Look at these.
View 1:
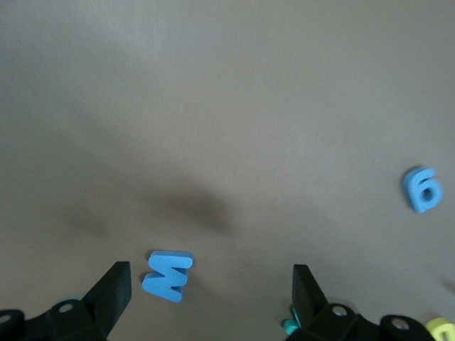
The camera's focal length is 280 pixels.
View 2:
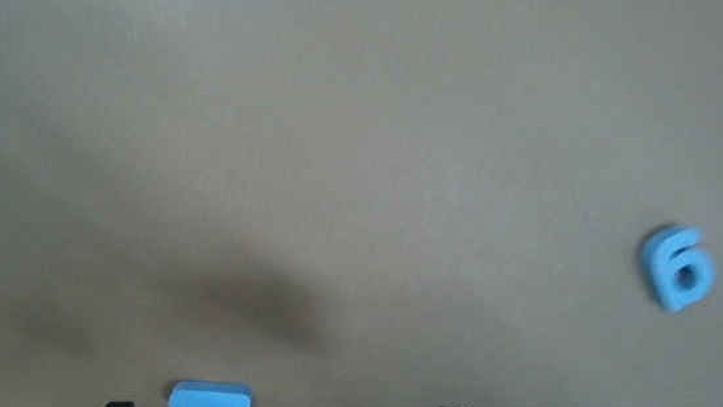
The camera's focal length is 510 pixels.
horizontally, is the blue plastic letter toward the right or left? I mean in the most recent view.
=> Right
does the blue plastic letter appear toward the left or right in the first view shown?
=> Right
